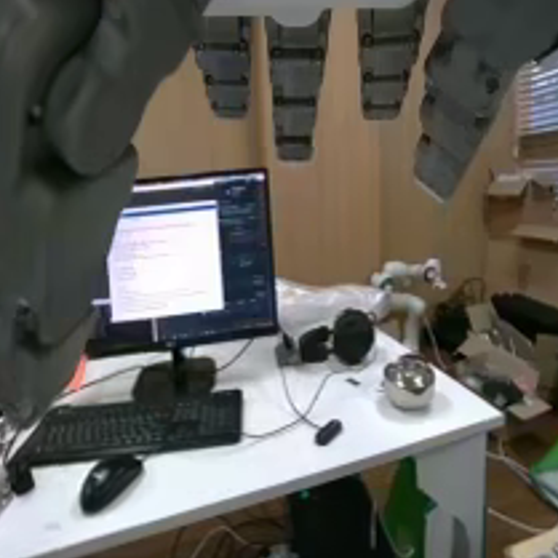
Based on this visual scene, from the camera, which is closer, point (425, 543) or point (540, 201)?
point (425, 543)

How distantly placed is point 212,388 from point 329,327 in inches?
14.86

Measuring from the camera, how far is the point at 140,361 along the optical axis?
108.2 centimetres

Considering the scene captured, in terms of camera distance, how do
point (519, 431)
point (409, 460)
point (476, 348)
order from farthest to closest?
1. point (476, 348)
2. point (519, 431)
3. point (409, 460)

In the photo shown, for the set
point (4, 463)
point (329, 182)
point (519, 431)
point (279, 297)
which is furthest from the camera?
point (329, 182)

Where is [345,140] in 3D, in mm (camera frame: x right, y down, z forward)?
(478, -750, 2615)

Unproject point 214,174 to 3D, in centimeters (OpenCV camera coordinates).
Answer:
(-16.3, -20.0, 93.0)

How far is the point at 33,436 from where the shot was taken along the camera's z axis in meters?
0.754

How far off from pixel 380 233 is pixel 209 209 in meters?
2.260

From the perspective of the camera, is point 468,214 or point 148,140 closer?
point 148,140

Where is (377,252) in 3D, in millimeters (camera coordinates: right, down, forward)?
(746, -153, 2771)

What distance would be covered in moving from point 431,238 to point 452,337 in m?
0.633

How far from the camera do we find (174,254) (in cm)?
91.8

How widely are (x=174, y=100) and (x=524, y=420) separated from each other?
2459 millimetres

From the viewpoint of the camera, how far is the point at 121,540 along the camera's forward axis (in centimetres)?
55.8

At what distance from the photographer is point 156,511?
0.583 meters

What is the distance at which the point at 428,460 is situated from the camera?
0.745 m

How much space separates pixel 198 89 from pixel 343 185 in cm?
111.6

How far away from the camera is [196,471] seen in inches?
25.83

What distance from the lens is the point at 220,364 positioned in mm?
1027

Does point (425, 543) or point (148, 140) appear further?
point (148, 140)

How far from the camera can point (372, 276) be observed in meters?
2.694

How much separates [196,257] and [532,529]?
156.8cm
